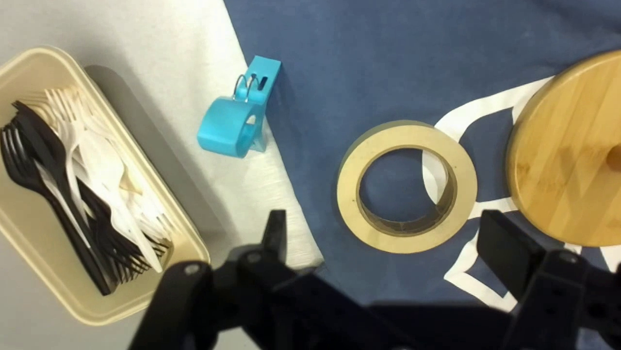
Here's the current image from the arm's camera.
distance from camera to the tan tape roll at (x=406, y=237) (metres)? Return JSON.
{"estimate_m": 0.314}
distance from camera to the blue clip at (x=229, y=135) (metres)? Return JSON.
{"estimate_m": 0.190}
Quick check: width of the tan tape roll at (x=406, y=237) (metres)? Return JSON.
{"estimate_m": 0.117}
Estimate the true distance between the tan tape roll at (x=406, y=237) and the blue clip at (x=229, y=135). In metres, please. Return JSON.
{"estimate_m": 0.193}
